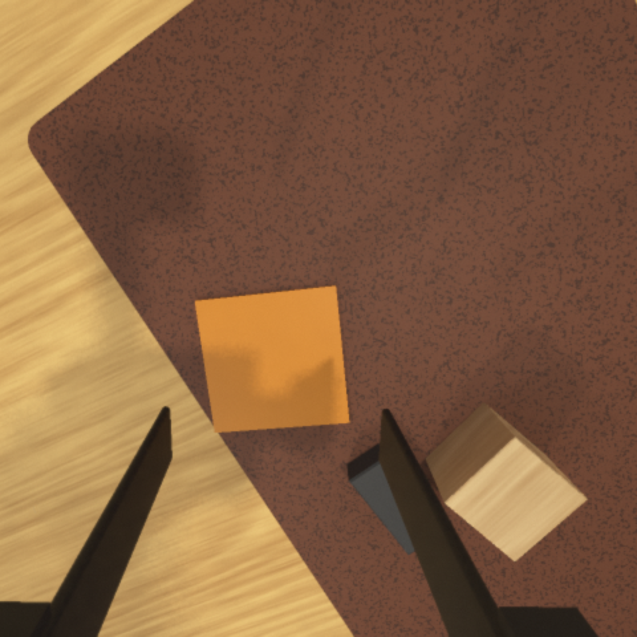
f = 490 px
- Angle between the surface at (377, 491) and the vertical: 90°
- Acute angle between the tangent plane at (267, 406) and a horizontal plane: 0°
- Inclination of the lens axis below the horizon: 79°
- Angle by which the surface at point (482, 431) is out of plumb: 0°
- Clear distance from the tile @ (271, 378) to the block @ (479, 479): 1.8 in
